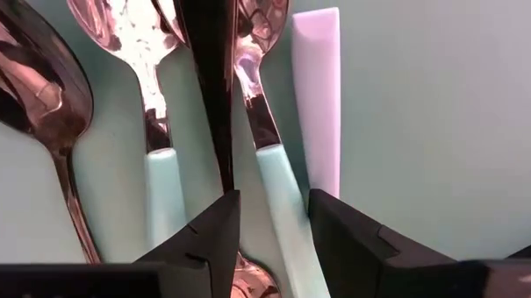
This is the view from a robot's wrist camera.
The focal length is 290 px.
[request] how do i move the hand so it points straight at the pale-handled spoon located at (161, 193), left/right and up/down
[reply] left 44mm / up 7mm
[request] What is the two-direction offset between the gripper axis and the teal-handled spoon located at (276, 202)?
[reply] left 2mm / up 2mm
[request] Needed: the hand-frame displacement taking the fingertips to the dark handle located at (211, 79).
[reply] left 25mm / up 47mm / forward 3mm
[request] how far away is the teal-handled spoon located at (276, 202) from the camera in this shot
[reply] 108mm
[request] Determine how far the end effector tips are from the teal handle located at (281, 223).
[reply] 7mm
